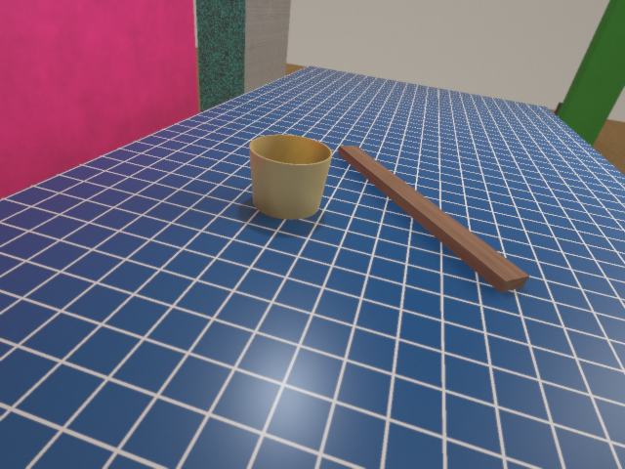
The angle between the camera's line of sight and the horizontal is 32 deg.
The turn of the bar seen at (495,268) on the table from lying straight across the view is 67 deg.
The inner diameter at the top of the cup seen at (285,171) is 6.3cm.
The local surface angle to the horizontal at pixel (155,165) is 0 deg.
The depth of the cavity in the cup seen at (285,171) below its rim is 4.6cm.
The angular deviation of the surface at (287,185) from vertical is 5 deg.
